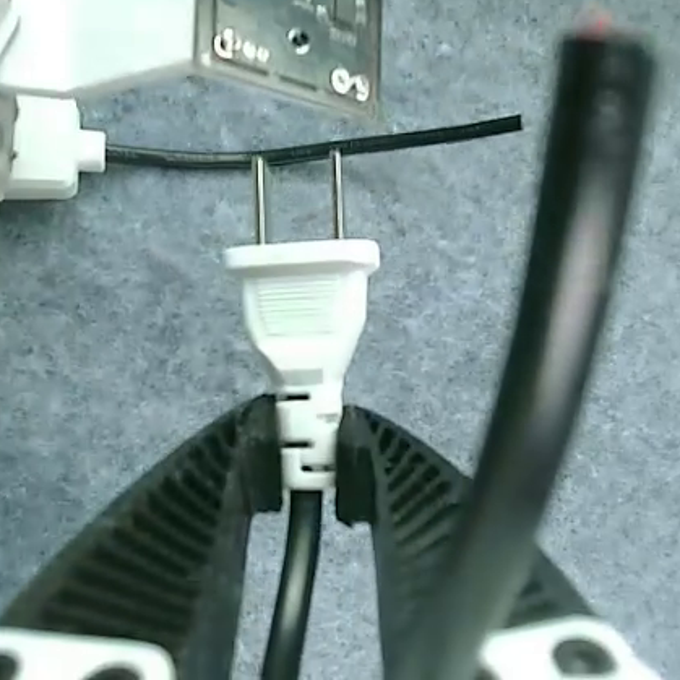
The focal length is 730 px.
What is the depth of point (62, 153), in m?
0.209
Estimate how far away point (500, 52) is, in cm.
26.9
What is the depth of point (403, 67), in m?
0.259
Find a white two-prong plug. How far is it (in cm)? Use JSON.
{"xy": [305, 289], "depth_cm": 12.2}
